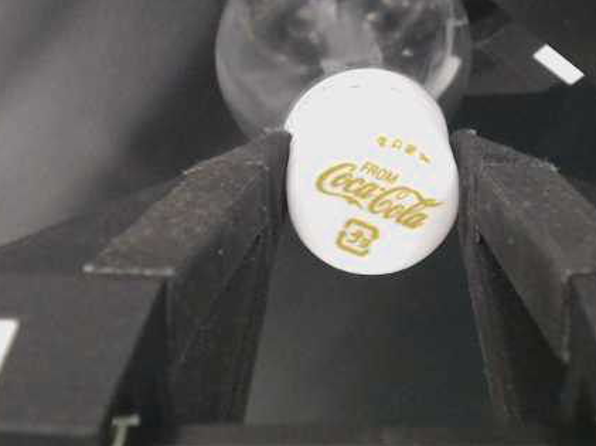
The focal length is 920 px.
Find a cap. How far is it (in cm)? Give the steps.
Pixel: (371, 170)
Opposite edges: (360, 68), (381, 274)
Span in the image = √((381 - 360)² + (274 - 68)²) = 207 px
Actual span ≈ 3.5 cm
Distance from the camera = focal length · actual span / span in the image = 920 · 3.5 / 207 = 15.6 cm
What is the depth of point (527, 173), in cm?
12.4
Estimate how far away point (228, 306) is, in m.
0.123
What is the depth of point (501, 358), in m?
0.127
